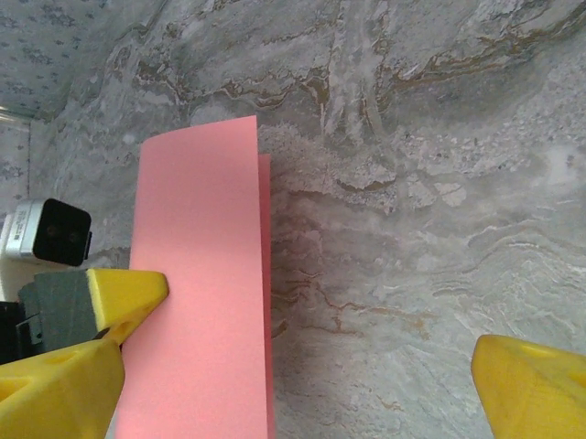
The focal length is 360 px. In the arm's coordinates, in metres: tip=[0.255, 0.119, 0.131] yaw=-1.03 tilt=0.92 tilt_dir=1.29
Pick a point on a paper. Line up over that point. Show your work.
Paper: pixel (200, 379)
Going straight down, the gripper lands at: (453, 317)
Error right in the picture ≈ -0.105 m
Error up in the picture ≈ -0.030 m
Picture right, in the arm's axes = (cos(yaw), sin(yaw)) = (cos(-1.03), sin(-1.03)) = (0.515, -0.857)
Picture up, in the arm's axes = (-sin(yaw), cos(yaw)) = (0.857, 0.515)
Move = error right × picture right + error up × picture up = -0.105 × (0.515, -0.857) + (-0.030) × (0.857, 0.515) = (-0.080, 0.075) m
Goal = tip + move = (0.255, 0.119) + (-0.080, 0.075) = (0.175, 0.194) m
Length of the move = √((-0.080)² + 0.075²) = 0.110 m
Lined up to begin with (within 0.02 m)? 0.110 ≥ 0.02, so no
